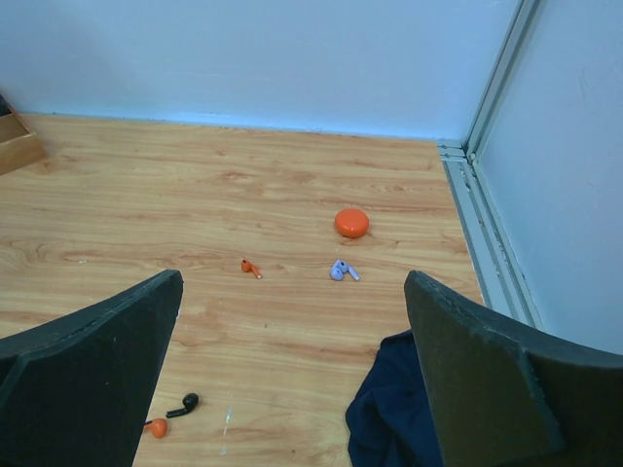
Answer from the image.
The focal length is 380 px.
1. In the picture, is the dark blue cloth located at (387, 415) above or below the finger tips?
below
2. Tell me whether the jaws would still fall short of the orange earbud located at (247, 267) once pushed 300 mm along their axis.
no
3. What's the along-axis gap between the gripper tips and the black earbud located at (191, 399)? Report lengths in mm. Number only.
32
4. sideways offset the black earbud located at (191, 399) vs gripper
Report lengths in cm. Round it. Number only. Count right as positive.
-11
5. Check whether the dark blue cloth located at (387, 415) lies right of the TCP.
yes
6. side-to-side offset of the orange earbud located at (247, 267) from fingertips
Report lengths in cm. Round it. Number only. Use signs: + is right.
-7
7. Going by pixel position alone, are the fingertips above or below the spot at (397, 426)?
above
